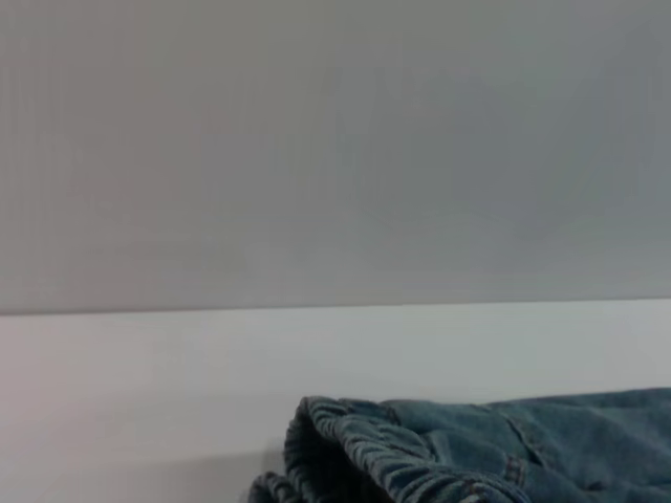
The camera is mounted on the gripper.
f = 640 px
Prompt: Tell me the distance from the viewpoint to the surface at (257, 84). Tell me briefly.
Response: Somewhere near 321mm.

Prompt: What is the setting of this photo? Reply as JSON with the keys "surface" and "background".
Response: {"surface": "plain white tabletop", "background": "plain grey wall or panel"}

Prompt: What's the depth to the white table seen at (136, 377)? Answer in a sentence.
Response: Its depth is about 353mm.

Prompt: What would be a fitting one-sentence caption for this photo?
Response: A crumpled blue denim garment with a gathered edge lies on a plain white surface.

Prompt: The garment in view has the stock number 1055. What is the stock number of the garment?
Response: Stock number 1055

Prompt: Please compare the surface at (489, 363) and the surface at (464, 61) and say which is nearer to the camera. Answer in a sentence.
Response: The surface at (464, 61) sits closer.

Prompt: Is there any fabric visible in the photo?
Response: Yes, there is a piece of fabric in the lower right.

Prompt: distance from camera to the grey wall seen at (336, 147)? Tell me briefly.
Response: Roughly 355mm from the viewpoint.

